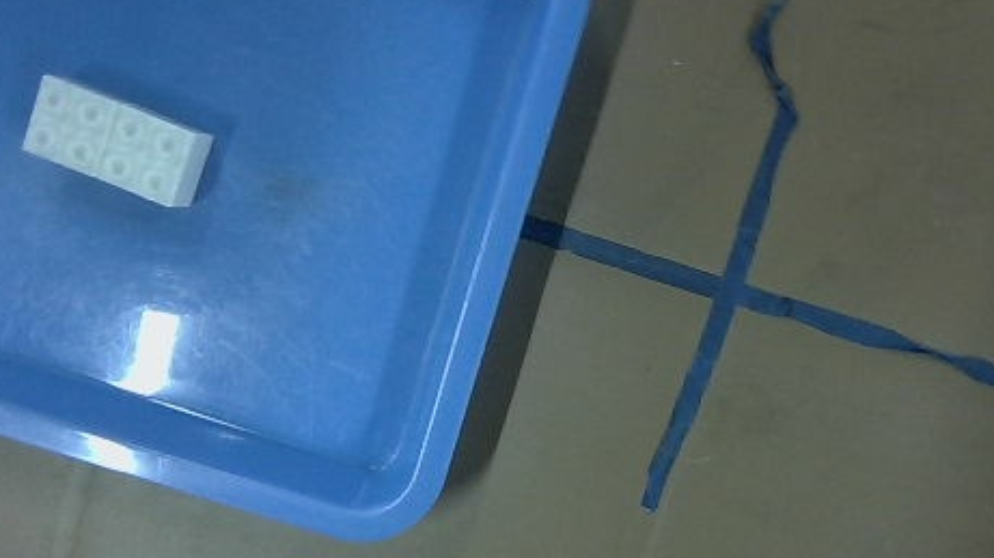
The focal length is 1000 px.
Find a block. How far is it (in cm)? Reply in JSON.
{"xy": [93, 134], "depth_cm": 40.0}
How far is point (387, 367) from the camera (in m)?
0.432
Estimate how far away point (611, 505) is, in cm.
43.8
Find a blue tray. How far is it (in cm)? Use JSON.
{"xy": [352, 7], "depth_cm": 40.7}
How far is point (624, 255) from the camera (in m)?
0.420
